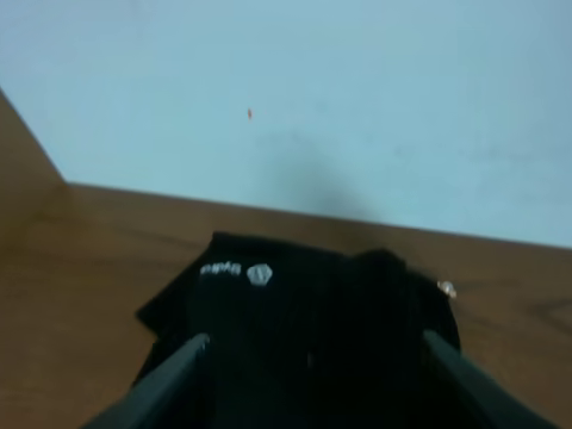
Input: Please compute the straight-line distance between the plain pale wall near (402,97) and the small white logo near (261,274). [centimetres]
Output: Around 23.4 centimetres.
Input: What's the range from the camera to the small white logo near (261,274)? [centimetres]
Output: Around 38.6 centimetres.
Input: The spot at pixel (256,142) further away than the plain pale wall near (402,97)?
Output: Yes.
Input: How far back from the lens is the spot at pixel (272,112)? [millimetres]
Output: Around 455 millimetres.
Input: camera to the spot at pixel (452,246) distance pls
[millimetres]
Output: Around 518 millimetres.
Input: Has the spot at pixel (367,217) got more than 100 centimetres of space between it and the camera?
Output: No.
